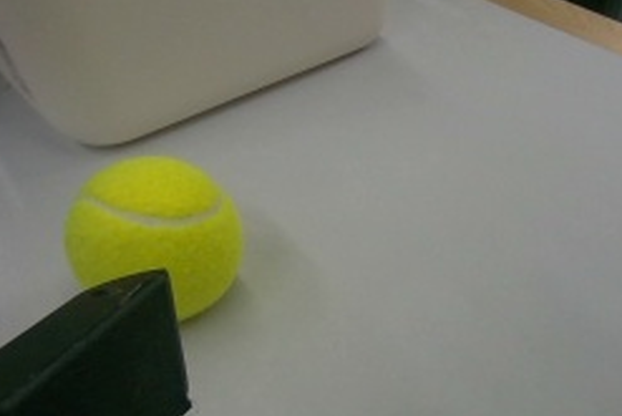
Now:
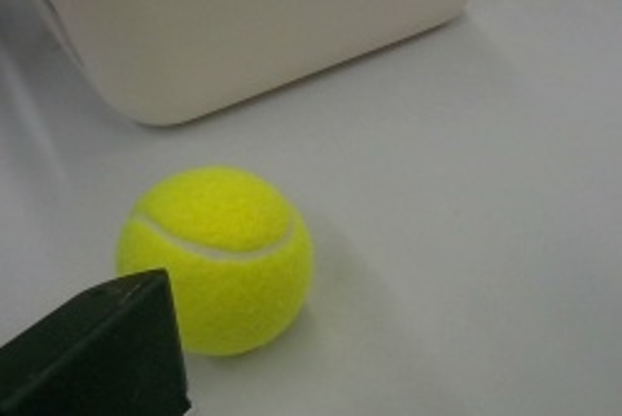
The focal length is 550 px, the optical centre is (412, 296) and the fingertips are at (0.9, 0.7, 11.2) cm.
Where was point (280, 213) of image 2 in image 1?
[210, 189]
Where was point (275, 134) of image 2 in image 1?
[212, 147]
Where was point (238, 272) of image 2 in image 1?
[172, 236]
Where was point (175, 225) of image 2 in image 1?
[114, 199]
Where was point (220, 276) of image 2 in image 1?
[156, 239]
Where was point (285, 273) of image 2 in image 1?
[216, 239]
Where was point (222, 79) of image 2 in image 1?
[159, 100]
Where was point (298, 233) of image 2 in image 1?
[226, 206]
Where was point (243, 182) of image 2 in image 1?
[175, 165]
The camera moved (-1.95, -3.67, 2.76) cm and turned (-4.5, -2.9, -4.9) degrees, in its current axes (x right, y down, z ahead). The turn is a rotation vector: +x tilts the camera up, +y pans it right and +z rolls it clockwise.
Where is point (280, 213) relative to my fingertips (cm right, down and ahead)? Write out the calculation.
In image 1: (210, 189)
Lens distortion: small
With the camera's turn undone = (210, 189) rotated by (4.5, 2.9, 4.9) degrees = (249, 130)
Disparity in y = 130 - 213 = -83 px
Pixels from centre = 130 - 296 = -166 px
Depth = (focal length · move down - pixels from centre · move ahead) / disparity = (550 · (-3.67) - (-166) · 2.76) / (-83) = (-2018.5 - (-458.16)) / (-83) = -1560.34 / (-83) = 18.8 cm
Right of the camera = (x - centre x) · depth / focal length = (280 - 412) · 18.8 / 550 = -4.5 cm
Down from the camera = (y - centre y) · depth / focal length = (213 - 296) · 18.8 / 550 = -2.8 cm
From the fingertips = (right, down, depth) - fingertips = (-4.5, -2.8, 18.8) - (0.9, 0.7, 11.2) = (-5.4, -3.5, 7.6) cm
Is that point where the fingertips would close? no
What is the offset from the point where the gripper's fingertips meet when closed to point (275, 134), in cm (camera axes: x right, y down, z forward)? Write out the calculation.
In image 1: (212, 147)
Lens distortion: small
With the camera's turn undone = (212, 147) rotated by (4.5, 2.9, 4.9) degrees = (254, 87)
Disparity in y = 87 - 134 = -47 px
Pixels from centre = 87 - 296 = -209 px
Depth = (focal length · move down - pixels from centre · move ahead) / disparity = (550 · (-3.67) - (-209) · 2.76) / (-47) = (-2018.5 - (-576.84)) / (-47) = -1441.66 / (-47) = 30.7 cm
Right of the camera = (x - centre x) · depth / focal length = (275 - 412) · 30.7 / 550 = -7.6 cm
Down from the camera = (y - centre y) · depth / focal length = (134 - 296) · 30.7 / 550 = -9.0 cm
From the fingertips = (right, down, depth) - fingertips = (-7.6, -9.0, 30.7) - (0.9, 0.7, 11.2) = (-8.5, -9.7, 19.5) cm
Is that point where the fingertips would close? no
